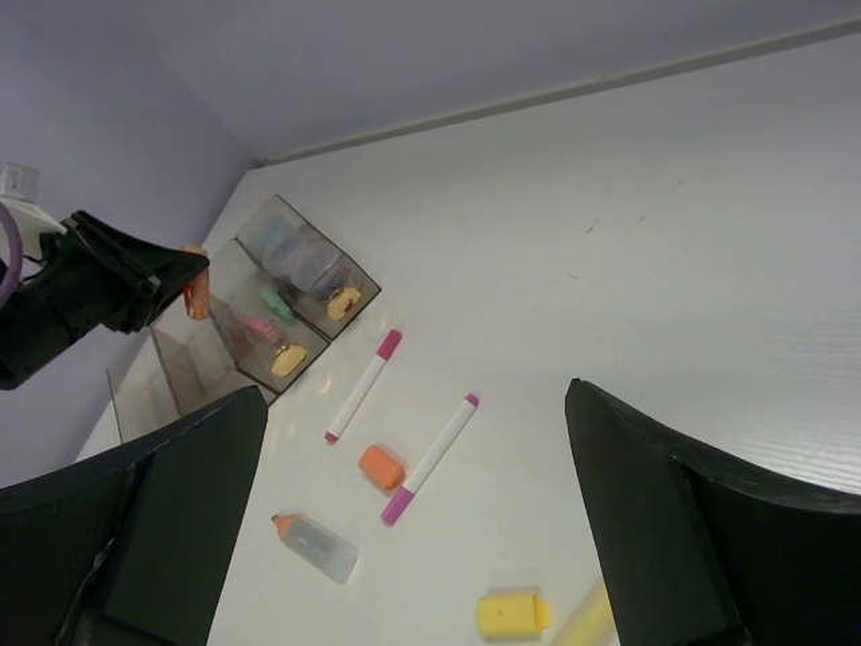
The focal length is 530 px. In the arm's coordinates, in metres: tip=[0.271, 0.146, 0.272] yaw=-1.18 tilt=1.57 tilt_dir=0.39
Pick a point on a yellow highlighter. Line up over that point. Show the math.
Yellow highlighter: pixel (589, 626)
Spot straight below the gripper: (632, 587)
Gap right in the picture ≈ -0.027 m
Gap up in the picture ≈ -0.019 m
Picture right, in the arm's axes = (cos(yaw), sin(yaw)) = (cos(-1.18), sin(-1.18)) = (0.381, -0.925)
Picture up, in the arm's axes = (-sin(yaw), cos(yaw)) = (0.925, 0.381)
Move = gap right × picture right + gap up × picture up = -0.027 × (0.381, -0.925) + (-0.019) × (0.925, 0.381) = (-0.028, 0.018) m
New position = tip + move = (0.271, 0.146) + (-0.028, 0.018) = (0.243, 0.164) m
Distance to move = √((-0.028)² + 0.018²) = 0.033 m
Lined up before the move (within 0.02 m)? 0.033 ≥ 0.02, so no
